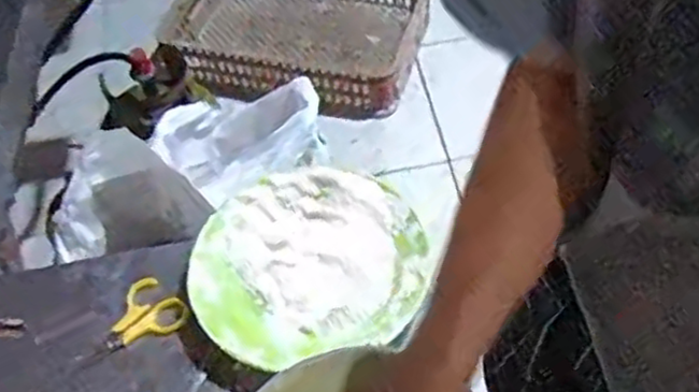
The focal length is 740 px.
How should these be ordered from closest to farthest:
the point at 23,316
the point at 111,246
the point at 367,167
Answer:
the point at 23,316, the point at 111,246, the point at 367,167

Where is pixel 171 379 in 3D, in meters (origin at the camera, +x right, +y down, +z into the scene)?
(-0.158, 0.163, 0.660)

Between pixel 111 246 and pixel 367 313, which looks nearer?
pixel 367 313

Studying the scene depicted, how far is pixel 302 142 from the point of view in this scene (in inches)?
45.69

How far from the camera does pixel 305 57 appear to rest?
6.213 feet

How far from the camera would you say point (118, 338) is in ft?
2.26

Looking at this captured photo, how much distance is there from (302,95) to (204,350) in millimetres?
581

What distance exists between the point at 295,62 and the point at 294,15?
0.17 metres

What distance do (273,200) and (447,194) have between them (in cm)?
95.9

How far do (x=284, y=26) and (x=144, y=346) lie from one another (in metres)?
1.39

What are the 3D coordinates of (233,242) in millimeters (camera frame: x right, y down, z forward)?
(-111, 45, 715)

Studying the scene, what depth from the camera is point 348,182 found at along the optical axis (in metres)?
0.74

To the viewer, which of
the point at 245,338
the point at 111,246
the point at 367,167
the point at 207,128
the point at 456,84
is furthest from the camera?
the point at 456,84

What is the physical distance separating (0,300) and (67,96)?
112.4cm

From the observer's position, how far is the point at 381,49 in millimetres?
1956

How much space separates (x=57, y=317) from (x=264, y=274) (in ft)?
0.64

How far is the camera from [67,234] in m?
0.91

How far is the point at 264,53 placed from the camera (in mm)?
1830

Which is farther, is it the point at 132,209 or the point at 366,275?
the point at 132,209

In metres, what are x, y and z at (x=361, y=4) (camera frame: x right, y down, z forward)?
(0.035, -0.514, 2.011)

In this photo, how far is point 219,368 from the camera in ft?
2.19

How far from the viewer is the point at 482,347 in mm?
458

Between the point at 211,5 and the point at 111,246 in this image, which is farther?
the point at 211,5
